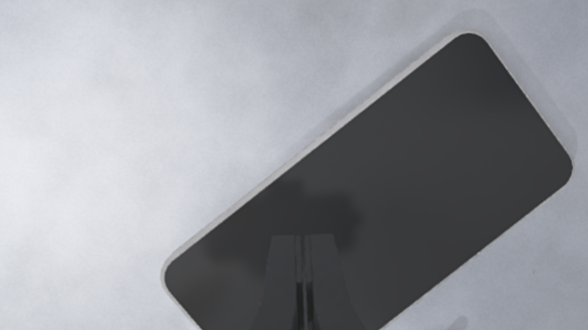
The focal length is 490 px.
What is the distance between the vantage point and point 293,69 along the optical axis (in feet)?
0.64

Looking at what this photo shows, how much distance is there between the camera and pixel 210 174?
19.6 centimetres

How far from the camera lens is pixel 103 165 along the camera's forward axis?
0.19 meters

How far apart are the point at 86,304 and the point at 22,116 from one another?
0.261ft

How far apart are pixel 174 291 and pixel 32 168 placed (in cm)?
7.4

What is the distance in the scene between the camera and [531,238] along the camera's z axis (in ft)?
0.67

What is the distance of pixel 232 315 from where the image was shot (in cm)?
19.3

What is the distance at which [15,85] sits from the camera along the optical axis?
189 mm

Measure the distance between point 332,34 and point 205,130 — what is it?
6.4 cm

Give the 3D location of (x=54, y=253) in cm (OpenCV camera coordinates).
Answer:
(-9.6, 3.6, 19.6)

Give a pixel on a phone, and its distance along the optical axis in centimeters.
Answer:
(386,193), 19.2 centimeters

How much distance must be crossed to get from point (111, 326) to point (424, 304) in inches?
5.13

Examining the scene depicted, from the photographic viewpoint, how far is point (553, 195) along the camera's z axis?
0.641 feet

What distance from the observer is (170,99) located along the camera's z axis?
0.631 ft

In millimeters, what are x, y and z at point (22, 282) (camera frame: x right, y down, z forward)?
(-110, 47, 196)
